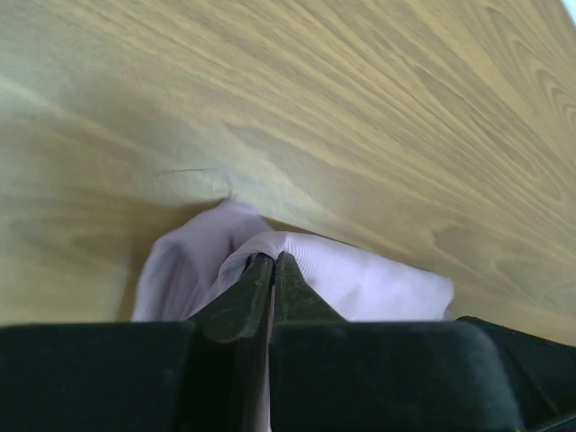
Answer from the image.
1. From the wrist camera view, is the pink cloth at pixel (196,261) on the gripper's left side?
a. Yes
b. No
a.
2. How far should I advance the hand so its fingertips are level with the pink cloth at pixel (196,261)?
0.012 m.
